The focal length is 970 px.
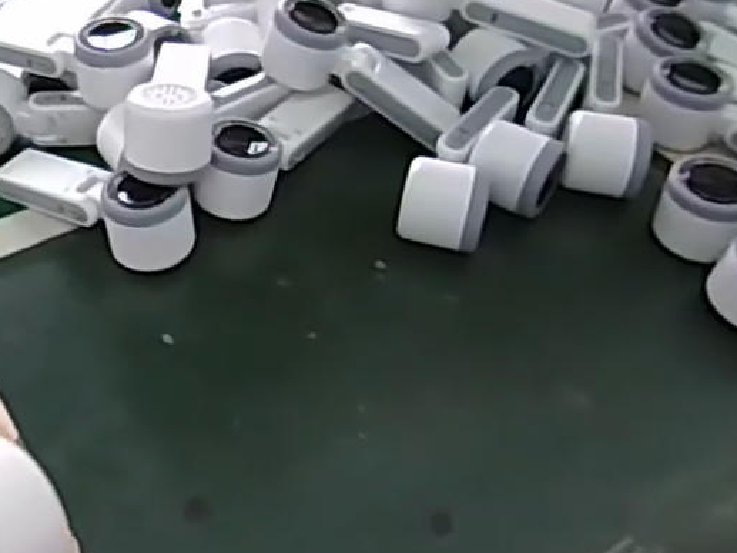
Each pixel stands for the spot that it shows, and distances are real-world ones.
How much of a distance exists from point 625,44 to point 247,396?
442mm

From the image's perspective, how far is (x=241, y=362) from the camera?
0.61m

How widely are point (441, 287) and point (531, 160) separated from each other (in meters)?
0.11

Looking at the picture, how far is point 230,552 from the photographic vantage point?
522 mm

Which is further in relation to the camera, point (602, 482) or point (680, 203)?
point (680, 203)

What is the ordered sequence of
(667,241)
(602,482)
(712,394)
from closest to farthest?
(602,482) → (712,394) → (667,241)

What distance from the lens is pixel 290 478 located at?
0.56 m

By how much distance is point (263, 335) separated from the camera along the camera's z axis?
62.1cm

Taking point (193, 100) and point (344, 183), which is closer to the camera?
point (193, 100)

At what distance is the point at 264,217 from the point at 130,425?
19.9 cm

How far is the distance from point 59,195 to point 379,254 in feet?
0.75

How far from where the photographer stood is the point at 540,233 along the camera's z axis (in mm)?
748

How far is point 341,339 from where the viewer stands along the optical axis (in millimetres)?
624

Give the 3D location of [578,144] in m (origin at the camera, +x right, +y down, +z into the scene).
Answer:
(0.146, -0.097, 0.732)

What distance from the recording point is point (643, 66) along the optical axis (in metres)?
0.80

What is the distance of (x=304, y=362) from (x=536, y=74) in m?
0.32

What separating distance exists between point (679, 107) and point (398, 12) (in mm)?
223

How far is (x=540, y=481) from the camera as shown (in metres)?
0.56

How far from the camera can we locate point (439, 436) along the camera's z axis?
0.59m

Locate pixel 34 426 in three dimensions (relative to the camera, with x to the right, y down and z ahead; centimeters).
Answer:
(-19.5, 8.9, 55.8)

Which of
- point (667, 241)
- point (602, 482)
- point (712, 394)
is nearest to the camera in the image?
point (602, 482)

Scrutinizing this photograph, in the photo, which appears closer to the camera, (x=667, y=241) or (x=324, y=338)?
(x=324, y=338)

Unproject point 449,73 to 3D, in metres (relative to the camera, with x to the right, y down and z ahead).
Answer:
(0.062, -0.160, 0.776)
